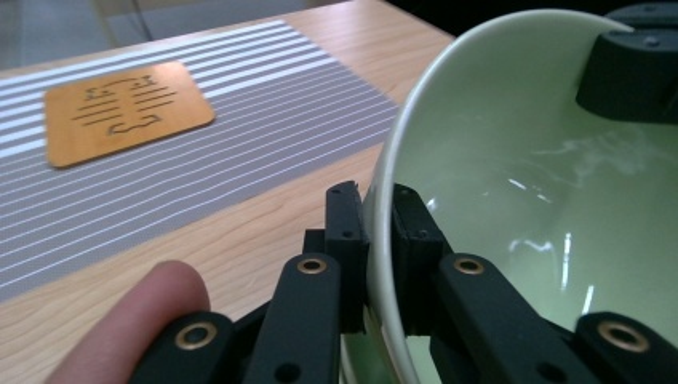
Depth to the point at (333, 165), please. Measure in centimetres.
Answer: It's about 29.2 centimetres away.
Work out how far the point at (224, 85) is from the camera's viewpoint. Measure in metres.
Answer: Maybe 0.372 metres.
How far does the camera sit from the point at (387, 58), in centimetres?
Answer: Looks like 42.6 centimetres.
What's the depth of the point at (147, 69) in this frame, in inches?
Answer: I'd say 15.2 inches.
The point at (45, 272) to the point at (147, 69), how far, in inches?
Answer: ~10.0 inches
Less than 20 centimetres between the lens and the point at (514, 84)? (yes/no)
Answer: yes
